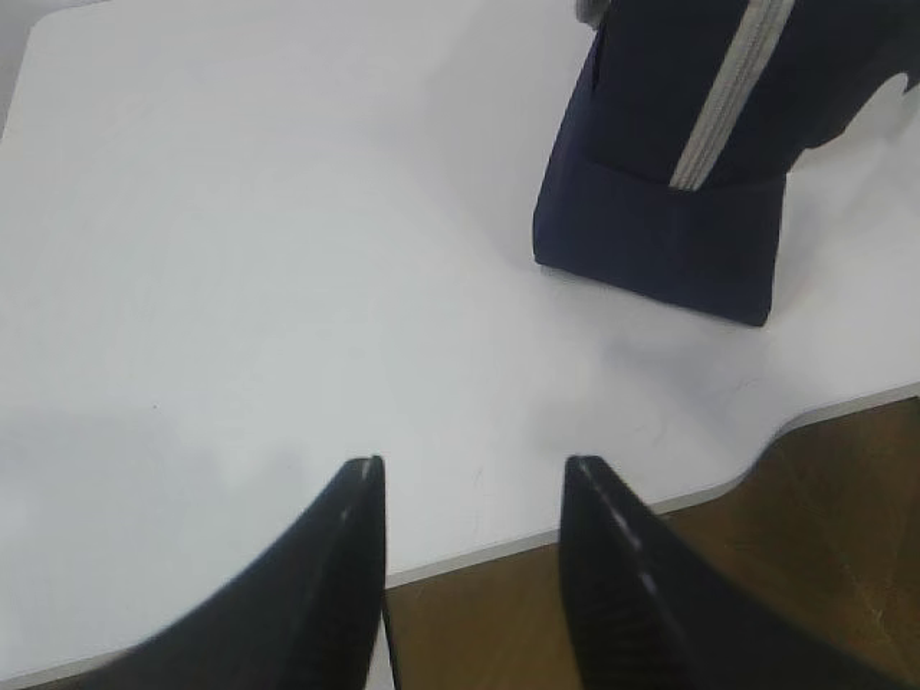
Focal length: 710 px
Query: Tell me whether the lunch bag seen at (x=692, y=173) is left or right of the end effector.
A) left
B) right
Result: B
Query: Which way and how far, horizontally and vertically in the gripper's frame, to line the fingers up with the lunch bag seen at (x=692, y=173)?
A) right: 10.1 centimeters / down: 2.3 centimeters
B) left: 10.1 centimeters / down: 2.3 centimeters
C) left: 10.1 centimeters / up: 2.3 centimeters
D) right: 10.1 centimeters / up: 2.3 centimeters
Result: D
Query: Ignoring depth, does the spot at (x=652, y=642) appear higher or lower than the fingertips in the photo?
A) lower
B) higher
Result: A
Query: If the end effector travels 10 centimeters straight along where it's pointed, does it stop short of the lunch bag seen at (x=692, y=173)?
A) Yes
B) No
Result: A
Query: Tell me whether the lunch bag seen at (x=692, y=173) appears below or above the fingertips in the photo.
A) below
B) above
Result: B
